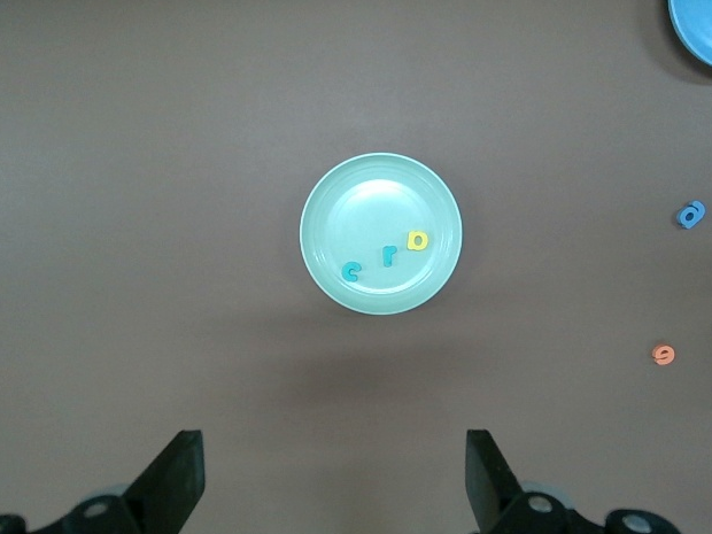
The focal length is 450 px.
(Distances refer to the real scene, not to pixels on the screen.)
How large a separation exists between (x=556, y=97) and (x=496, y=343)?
318 millimetres

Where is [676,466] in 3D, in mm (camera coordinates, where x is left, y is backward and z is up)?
(-440, -594, -274)

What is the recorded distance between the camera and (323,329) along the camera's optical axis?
1.912 feet

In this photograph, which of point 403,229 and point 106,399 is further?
point 106,399

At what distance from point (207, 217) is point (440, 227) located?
0.967 ft

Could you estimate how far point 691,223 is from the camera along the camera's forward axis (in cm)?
54.7

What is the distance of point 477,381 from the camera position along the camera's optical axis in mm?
586

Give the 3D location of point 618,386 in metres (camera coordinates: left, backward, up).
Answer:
(-0.351, -0.582, -0.160)

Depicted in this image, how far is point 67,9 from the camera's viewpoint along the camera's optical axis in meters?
0.542

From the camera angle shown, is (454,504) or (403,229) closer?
(403,229)

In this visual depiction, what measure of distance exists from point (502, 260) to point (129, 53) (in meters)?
0.529

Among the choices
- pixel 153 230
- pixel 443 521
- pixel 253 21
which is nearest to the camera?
pixel 253 21

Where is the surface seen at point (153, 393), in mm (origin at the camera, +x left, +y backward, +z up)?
(273, -599, -170)

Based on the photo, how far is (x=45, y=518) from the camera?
62.6 centimetres

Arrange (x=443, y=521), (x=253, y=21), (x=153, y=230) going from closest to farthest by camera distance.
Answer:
(x=253, y=21)
(x=153, y=230)
(x=443, y=521)

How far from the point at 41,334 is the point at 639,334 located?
0.790 m

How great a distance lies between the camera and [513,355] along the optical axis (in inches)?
22.87

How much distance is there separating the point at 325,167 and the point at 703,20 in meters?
0.478

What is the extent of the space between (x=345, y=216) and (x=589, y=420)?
427 millimetres

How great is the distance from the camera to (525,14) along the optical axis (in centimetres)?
52.9

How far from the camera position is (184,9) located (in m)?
0.538

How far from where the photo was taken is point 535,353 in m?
0.580
